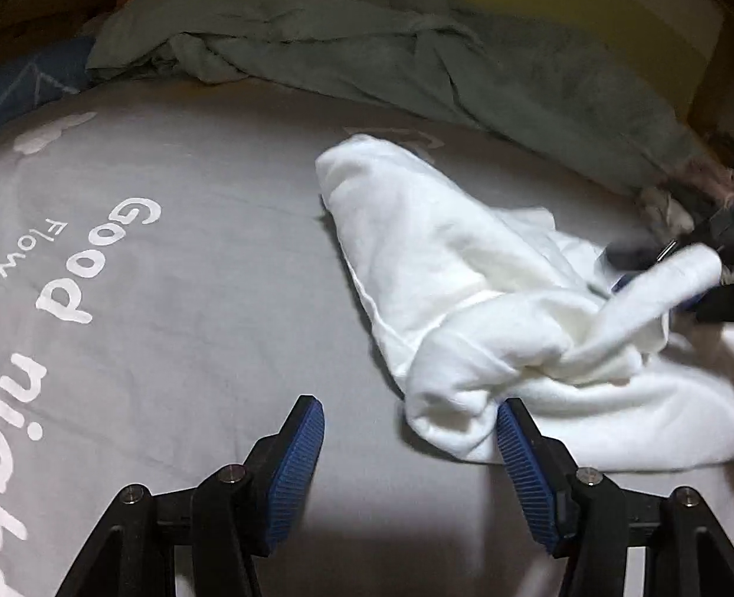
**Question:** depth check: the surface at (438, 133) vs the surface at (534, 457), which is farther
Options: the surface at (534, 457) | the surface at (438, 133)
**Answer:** the surface at (438, 133)

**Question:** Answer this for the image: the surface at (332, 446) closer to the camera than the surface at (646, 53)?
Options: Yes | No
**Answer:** Yes

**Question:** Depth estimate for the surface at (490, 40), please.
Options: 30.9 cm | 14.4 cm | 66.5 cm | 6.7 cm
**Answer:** 66.5 cm

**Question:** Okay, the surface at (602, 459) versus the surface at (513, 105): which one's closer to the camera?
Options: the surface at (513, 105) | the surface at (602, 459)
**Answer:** the surface at (602, 459)

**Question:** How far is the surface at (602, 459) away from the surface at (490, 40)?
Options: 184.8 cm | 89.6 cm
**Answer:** 89.6 cm

